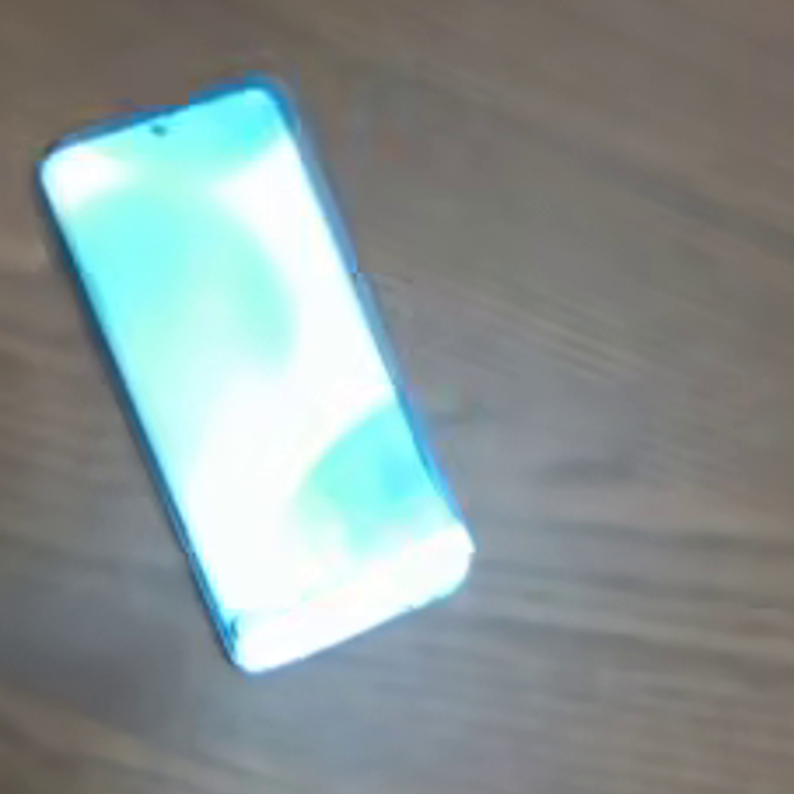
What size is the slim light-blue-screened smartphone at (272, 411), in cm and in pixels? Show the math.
Real span: about 15.8 cm
Edges: (150, 114), (362, 629)
Span in the image = sqrt((362 - 150)^2 + (629 - 114)^2) = 557 px
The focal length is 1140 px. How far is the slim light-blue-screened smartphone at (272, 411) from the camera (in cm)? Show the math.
Distance from the camera = focal length * real span / span in the image = 1140 * 15.8 / 557 = 32.3 cm
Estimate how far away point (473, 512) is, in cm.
34.5
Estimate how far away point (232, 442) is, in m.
0.323
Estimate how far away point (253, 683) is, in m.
0.332
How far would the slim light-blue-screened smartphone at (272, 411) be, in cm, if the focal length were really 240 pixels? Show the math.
Distance from the camera = focal length * real span / span in the image = 240 * 15.8 / 557 = 6.8 cm
